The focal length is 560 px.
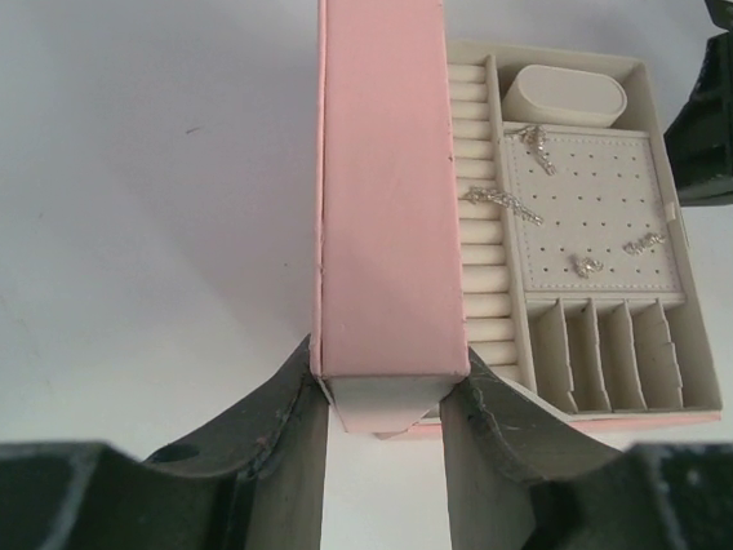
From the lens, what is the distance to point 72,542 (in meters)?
0.036

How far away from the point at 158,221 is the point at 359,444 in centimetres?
18.6

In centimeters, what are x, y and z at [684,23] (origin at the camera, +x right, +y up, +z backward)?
(28.8, 22.7, -48.5)

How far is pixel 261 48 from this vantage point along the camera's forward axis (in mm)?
409

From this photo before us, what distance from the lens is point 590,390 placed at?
11.07 inches

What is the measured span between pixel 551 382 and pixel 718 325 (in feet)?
0.637

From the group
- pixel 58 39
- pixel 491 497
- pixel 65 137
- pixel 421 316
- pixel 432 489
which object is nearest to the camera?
pixel 491 497

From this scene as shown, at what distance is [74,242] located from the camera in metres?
0.343

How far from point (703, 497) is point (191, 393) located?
32.0 centimetres

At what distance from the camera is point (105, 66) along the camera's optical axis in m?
0.386

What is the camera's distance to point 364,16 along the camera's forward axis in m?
0.128

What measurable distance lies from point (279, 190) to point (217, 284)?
0.249ft

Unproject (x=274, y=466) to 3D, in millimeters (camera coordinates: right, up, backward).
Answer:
(-13, -27, -79)

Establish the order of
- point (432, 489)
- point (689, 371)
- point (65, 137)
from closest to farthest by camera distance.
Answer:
point (689, 371)
point (432, 489)
point (65, 137)

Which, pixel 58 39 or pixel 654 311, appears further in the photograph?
pixel 58 39

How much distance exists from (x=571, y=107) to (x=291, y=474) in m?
0.301

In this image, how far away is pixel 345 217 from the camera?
11.0 centimetres

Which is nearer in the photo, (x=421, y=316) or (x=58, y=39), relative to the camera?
(x=421, y=316)

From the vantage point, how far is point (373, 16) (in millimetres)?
128

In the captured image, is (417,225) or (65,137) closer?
(417,225)

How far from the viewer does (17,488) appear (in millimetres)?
33

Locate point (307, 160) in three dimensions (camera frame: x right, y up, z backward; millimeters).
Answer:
(-40, 78, -384)

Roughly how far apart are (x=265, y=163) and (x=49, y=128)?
0.137 metres
